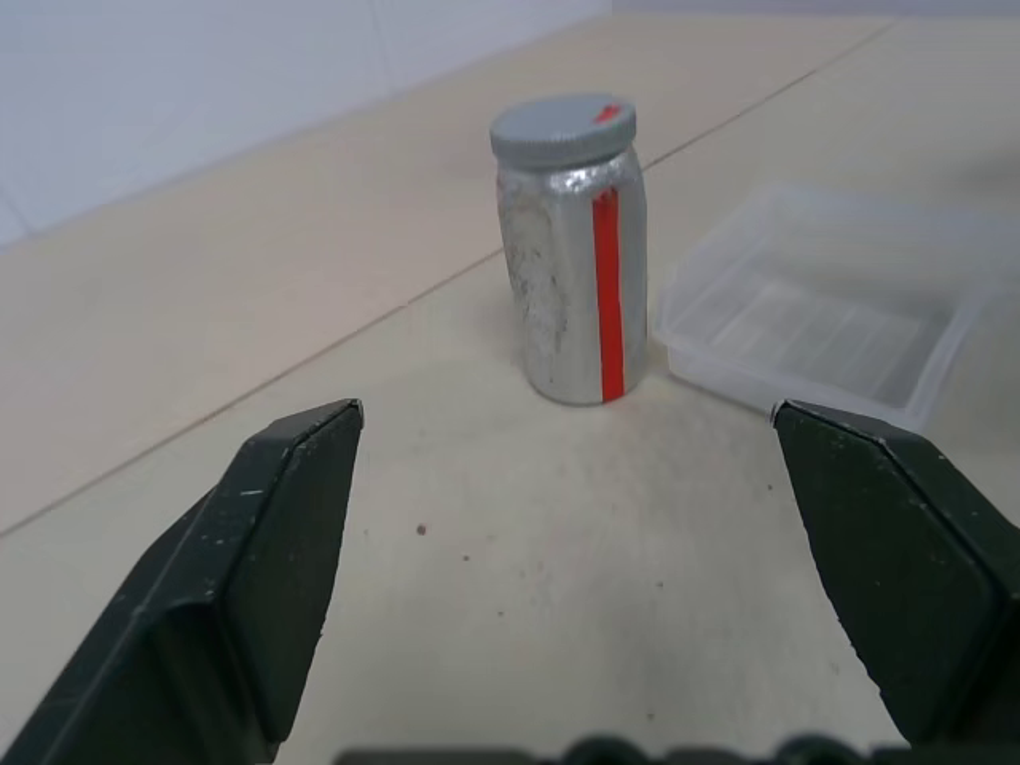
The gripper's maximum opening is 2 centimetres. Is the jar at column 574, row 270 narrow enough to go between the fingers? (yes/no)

no

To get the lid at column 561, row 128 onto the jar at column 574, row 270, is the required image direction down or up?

down

